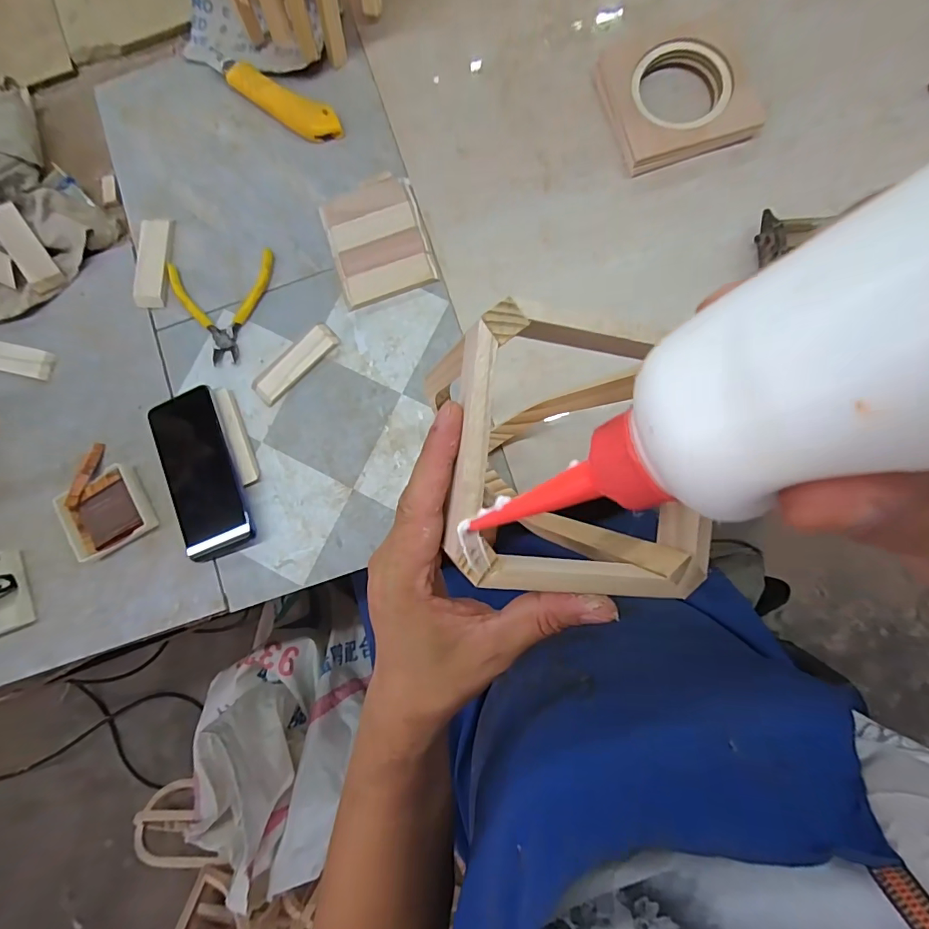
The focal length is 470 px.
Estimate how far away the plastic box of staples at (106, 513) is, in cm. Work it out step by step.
Edge pixels: (65, 532), (145, 493)
Real size parallel to the image plane: about 8.6 cm
Size in pixels = sqrt((145 - 65)^2 + (532 - 493)^2) = 89 px
Depth = focal length * real size / size in pixels = 470 * 8.6 / 89 = 45.4 cm
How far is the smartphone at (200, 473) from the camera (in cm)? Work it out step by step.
Edge pixels: (177, 395), (223, 551)
Real size parallel to the image plane: about 16.1 cm
Size in pixels = sqrt((223 - 177)^2 + (551 - 395)^2) = 163 px
Depth = focal length * real size / size in pixels = 470 * 16.1 / 163 = 46.4 cm
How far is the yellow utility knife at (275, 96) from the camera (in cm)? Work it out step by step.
Edge pixels: (222, 73), (342, 135)
Real size parallel to the image plane: about 14.3 cm
Size in pixels = sqrt((342 - 222)^2 + (135 - 73)^2) = 135 px
Depth = focal length * real size / size in pixels = 470 * 14.3 / 135 = 49.8 cm
